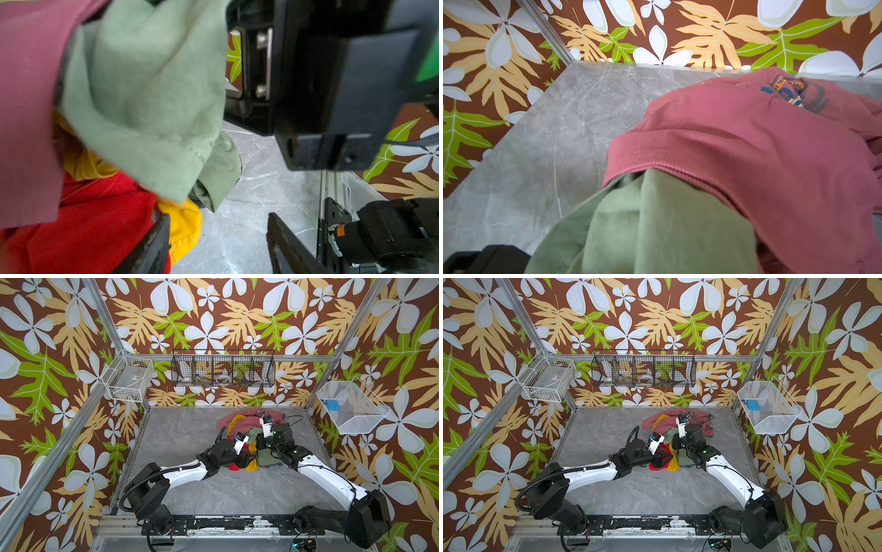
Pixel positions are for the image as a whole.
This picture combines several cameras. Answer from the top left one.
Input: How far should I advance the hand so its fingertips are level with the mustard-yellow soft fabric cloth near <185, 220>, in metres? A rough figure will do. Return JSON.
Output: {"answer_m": 0.07}
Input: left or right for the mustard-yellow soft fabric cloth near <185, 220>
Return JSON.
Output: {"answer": "left"}
